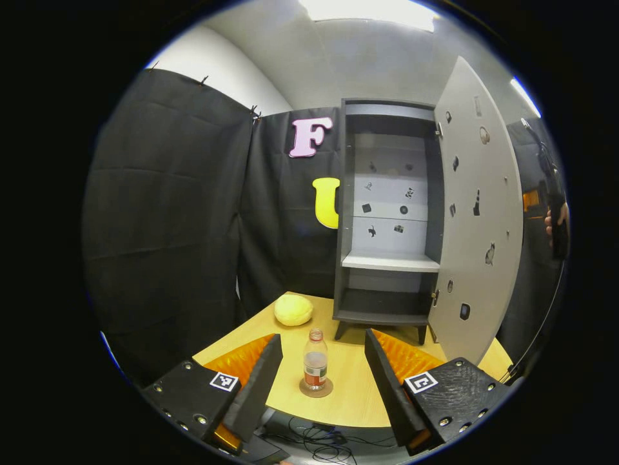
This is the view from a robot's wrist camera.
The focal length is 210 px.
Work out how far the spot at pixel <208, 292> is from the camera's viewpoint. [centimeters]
I'd say 108.2cm.
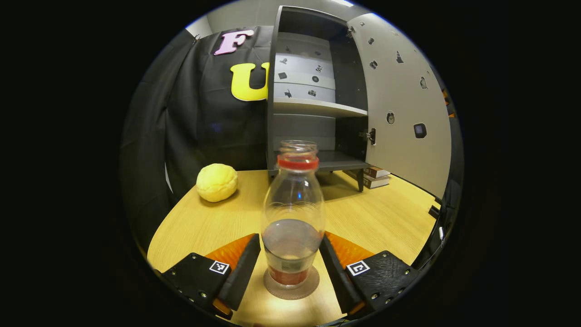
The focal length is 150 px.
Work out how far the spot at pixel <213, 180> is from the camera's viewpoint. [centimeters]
I'd say 38.5cm.
